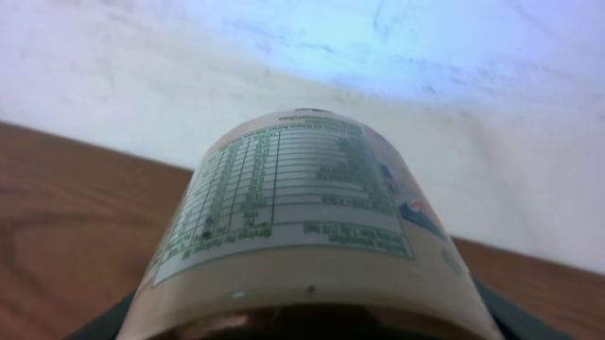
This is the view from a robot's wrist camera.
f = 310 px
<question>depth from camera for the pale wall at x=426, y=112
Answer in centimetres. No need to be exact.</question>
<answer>~21 centimetres</answer>
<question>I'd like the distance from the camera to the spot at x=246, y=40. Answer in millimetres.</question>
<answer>~201 millimetres</answer>
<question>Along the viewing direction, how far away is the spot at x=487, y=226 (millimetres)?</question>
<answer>~265 millimetres</answer>
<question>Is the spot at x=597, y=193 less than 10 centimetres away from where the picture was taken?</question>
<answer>no</answer>
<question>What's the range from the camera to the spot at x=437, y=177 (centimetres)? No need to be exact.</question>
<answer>~24 centimetres</answer>
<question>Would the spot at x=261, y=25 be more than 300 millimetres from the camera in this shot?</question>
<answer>no</answer>
